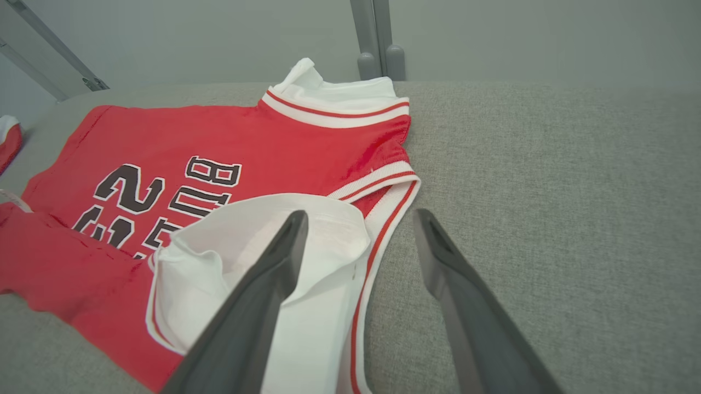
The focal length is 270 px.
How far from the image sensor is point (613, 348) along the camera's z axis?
0.121 metres

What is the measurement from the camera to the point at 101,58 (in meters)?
0.781

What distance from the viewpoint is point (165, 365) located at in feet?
0.488

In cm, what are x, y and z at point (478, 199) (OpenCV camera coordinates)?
(8.3, 0.3, 17.6)

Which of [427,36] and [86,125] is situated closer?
[86,125]

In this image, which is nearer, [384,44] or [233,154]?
[233,154]

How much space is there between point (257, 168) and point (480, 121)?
0.611ft

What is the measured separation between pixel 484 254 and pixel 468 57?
0.497 m

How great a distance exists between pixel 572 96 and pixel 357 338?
25.1cm

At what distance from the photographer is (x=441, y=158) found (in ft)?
0.662

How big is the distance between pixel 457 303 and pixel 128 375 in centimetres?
20.0

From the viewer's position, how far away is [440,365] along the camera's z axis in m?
0.131

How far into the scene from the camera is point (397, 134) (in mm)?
209

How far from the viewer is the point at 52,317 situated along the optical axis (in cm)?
19.1

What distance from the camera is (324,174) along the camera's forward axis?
0.685 feet

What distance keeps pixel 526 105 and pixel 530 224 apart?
0.115 m

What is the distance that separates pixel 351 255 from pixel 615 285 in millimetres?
138

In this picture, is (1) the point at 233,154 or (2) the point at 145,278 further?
(1) the point at 233,154

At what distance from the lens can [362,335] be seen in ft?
0.453

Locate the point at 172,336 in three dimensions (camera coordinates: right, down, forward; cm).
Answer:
(-9.5, 7.5, 14.0)

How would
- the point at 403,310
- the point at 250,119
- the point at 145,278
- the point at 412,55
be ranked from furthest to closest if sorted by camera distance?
1. the point at 412,55
2. the point at 250,119
3. the point at 145,278
4. the point at 403,310

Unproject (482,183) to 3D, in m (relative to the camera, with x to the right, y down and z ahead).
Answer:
(0.089, -0.008, 0.183)

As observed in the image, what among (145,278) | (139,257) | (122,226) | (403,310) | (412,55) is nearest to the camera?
(403,310)
